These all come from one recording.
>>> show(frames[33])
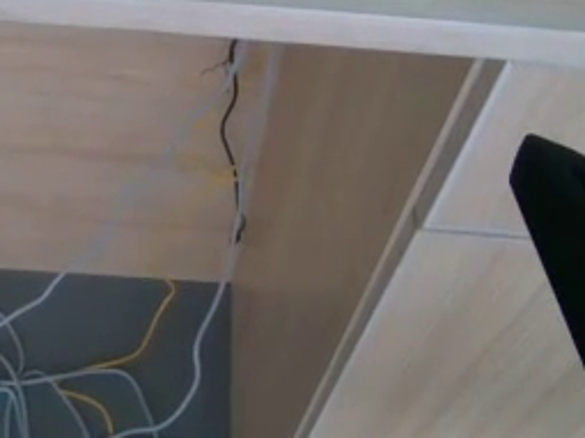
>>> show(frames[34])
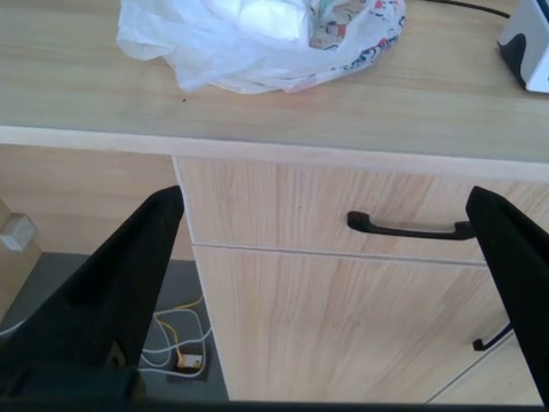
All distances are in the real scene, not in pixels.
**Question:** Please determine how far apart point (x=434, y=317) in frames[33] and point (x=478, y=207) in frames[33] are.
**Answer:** It comes to 118mm.

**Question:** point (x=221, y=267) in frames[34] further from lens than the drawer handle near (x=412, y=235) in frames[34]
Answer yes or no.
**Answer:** Yes

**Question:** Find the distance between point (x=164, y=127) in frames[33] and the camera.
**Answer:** That's 986mm.

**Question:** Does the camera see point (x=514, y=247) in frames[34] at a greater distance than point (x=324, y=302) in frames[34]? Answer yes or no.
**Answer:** No

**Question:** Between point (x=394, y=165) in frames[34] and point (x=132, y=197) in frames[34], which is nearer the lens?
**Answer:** Point (x=394, y=165) in frames[34] is nearer.

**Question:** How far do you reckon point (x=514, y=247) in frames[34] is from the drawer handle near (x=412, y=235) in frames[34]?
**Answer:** Straight line: 252mm.

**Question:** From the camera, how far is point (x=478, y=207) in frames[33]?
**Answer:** 433mm, roughly.

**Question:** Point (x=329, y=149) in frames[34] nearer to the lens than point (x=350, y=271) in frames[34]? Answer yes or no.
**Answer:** Yes

